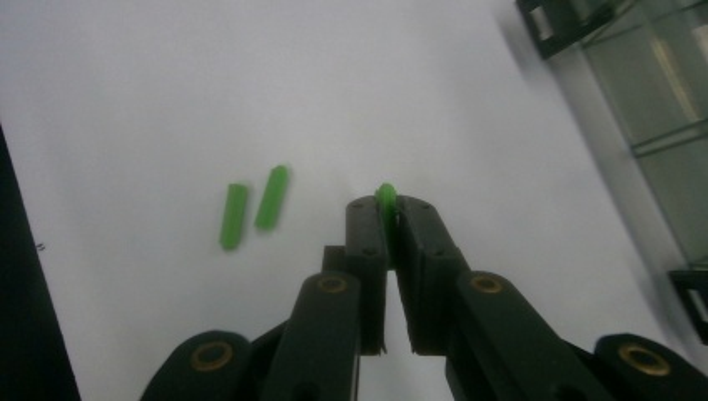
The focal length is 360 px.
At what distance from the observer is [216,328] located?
13.9 centimetres

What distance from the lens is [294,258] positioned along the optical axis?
14.1 cm

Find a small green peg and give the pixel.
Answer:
(384, 196)

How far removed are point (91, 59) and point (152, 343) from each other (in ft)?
0.391

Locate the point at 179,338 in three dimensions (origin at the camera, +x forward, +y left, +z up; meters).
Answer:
(0.139, 0.067, -0.053)

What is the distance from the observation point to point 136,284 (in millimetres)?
142

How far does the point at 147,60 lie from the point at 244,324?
115 millimetres

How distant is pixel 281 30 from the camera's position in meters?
0.150

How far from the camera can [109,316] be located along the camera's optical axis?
0.462 feet

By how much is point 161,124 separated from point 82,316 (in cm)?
8.2

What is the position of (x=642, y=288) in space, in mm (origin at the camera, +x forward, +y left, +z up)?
(137, -110, -33)

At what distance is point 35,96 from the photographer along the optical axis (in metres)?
0.150

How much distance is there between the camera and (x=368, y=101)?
14.6 centimetres

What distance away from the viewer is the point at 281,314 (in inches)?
5.46

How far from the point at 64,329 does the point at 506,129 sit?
7.54 inches
